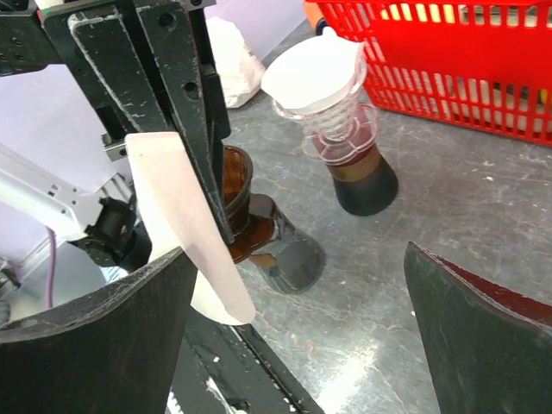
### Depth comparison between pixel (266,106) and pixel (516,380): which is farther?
Pixel (266,106)

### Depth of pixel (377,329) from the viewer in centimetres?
~42.8 centimeters

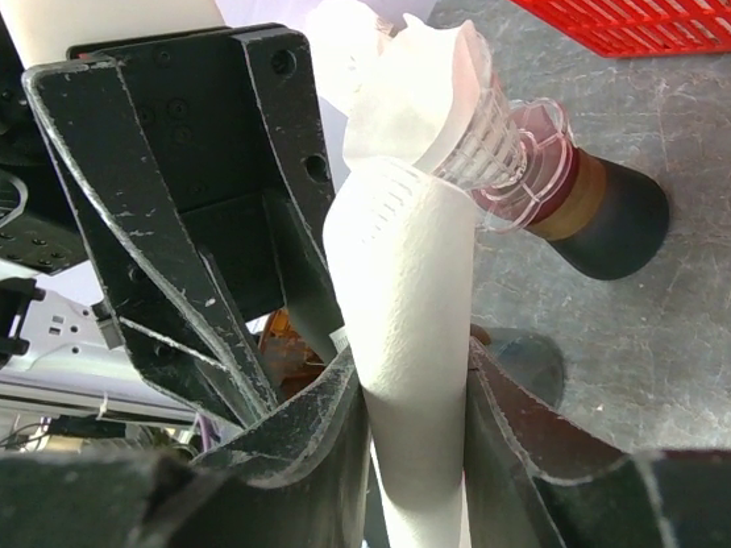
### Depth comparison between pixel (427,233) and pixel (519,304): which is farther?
Pixel (519,304)

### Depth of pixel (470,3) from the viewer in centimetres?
~72.1 centimeters

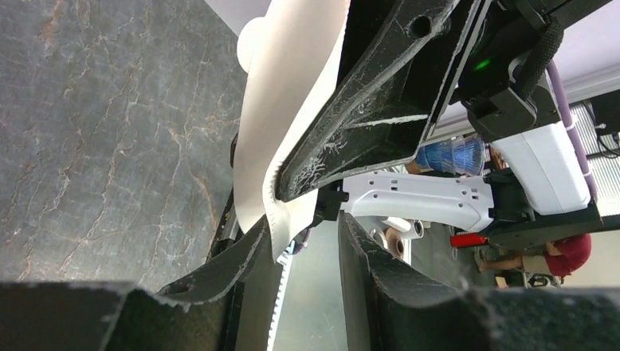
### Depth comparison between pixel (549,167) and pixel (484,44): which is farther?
Pixel (549,167)

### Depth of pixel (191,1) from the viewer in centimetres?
~52.5 centimeters

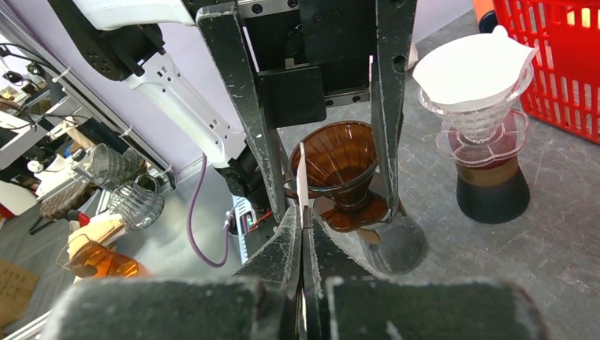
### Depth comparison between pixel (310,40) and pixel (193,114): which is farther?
Pixel (193,114)

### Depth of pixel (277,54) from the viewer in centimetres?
~21.3 centimeters

